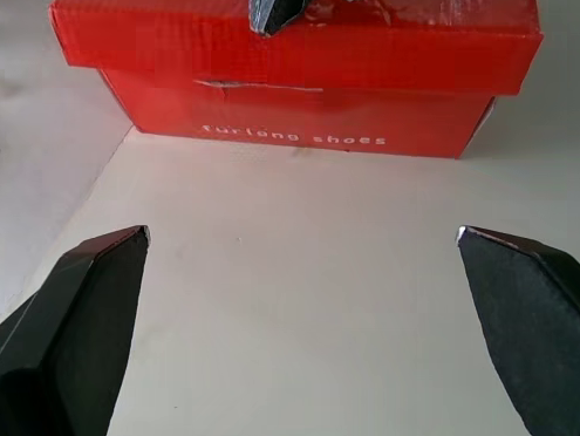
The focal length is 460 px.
Question: Tell me which of the point at x=110, y=285 and the point at x=251, y=356 is more distant from the lens.
Answer: The point at x=251, y=356

Question: From where this photo was taken, how far away is the point at x=127, y=70 (inches)?
Answer: 8.2 inches

Question: Identify the one closer to the camera: the point at x=96, y=120 or the point at x=116, y=367.
Answer: The point at x=116, y=367

